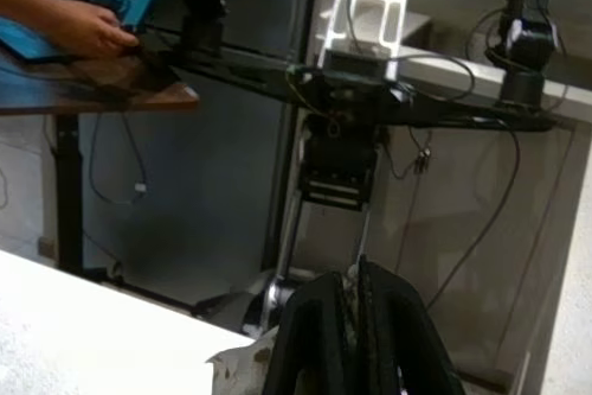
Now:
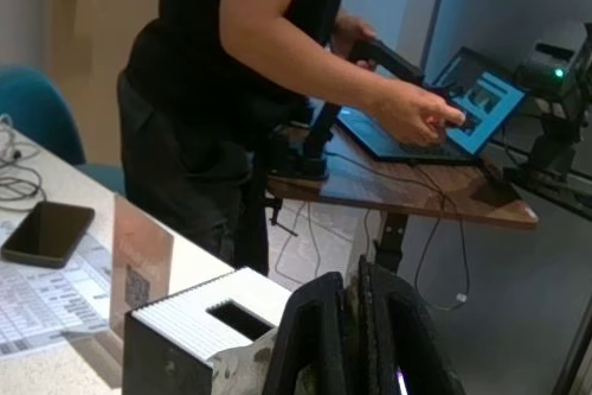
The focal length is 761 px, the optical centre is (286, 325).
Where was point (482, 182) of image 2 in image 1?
[141, 69]
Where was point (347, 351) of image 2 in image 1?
on the gripper
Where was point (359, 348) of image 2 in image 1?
on the gripper
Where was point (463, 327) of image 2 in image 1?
[166, 219]
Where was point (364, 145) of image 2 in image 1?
[11, 49]
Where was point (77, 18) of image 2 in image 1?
out of view
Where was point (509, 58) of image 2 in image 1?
out of view
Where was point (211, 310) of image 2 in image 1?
out of view
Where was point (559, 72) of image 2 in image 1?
out of view
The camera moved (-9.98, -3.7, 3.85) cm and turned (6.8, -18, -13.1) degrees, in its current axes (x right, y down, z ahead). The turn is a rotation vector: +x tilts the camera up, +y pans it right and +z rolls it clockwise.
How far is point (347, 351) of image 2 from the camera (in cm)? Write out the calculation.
Same point in image 1: it moves with the camera, so can't triangulate
Depth by eye ~ 11.3 cm
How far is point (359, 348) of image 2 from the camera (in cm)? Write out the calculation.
Same point in image 1: it moves with the camera, so can't triangulate
Depth by eye ~ 11.4 cm
